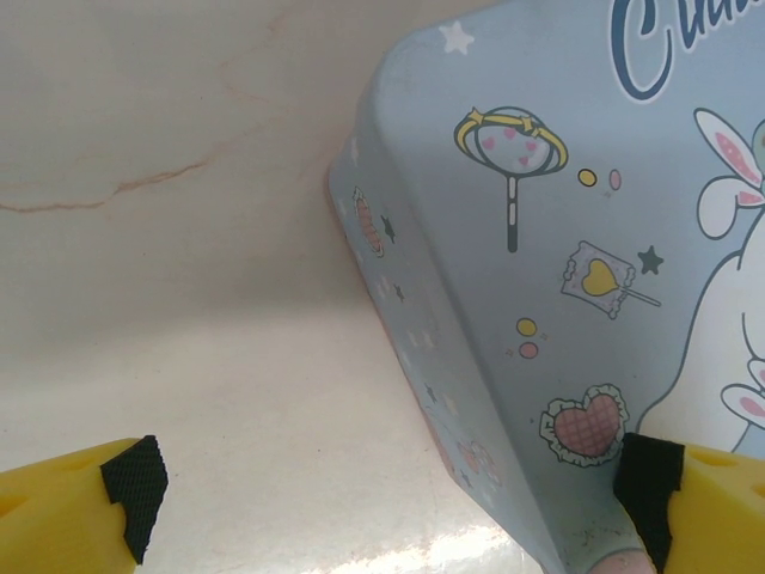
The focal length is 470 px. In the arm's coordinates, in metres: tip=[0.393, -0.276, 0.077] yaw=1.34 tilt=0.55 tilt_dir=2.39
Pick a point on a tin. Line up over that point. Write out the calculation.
Tin: pixel (562, 239)
Where the gripper would land: (337, 402)
Gap right in the picture: about 0.031 m
Gap up in the picture: about 0.043 m
Picture right, in the arm's axes = (cos(yaw), sin(yaw)) = (cos(1.34), sin(1.34)) = (0.229, 0.973)
Picture up, in the arm's axes = (-sin(yaw), cos(yaw)) = (-0.973, 0.229)
Move = gap right * picture right + gap up * picture up = 0.031 * (0.229, 0.973) + 0.043 * (-0.973, 0.229) = (-0.035, 0.040) m
Goal = tip + move = (0.393, -0.276) + (-0.035, 0.040) = (0.358, -0.236) m
Distance to move = sqrt((-0.035)^2 + 0.040^2) = 0.053 m
Already lined up (within 0.02 m)? 0.053 >= 0.02, so no
